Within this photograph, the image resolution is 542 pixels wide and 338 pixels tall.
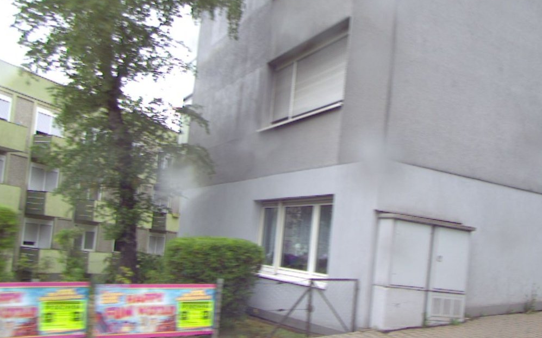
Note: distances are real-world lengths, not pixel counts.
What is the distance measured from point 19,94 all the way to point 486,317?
83.0ft

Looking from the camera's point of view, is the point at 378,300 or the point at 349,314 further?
the point at 349,314

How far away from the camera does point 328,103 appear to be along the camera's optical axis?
9.39 metres

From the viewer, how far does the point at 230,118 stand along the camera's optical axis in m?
12.6

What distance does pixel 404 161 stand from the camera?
7.80m

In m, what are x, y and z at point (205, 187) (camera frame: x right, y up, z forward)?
(-1.63, -0.47, 13.51)

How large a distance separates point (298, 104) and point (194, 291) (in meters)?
4.91

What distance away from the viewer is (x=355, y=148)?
8041 millimetres

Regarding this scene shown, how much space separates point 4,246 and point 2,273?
0.34m

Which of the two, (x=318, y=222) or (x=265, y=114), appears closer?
(x=318, y=222)

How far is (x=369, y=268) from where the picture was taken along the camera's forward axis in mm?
7445

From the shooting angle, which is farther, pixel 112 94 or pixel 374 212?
pixel 112 94

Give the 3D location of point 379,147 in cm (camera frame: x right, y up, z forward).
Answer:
(155, 28, 764)

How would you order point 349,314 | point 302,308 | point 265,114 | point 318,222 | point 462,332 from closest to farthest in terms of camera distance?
point 462,332 < point 349,314 < point 302,308 < point 318,222 < point 265,114

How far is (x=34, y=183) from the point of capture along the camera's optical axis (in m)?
27.8

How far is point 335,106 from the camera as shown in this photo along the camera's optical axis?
8.70 metres

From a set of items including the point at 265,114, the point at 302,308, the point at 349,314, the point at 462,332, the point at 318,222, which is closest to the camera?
the point at 462,332

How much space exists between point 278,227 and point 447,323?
3798 millimetres

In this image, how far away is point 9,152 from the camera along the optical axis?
26.6 metres

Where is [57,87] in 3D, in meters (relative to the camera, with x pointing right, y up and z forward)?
(-3.98, 1.44, 10.32)

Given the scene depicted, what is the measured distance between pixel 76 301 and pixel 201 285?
1.44 metres

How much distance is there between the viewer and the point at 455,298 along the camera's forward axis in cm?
780

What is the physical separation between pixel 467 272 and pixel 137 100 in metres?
8.84
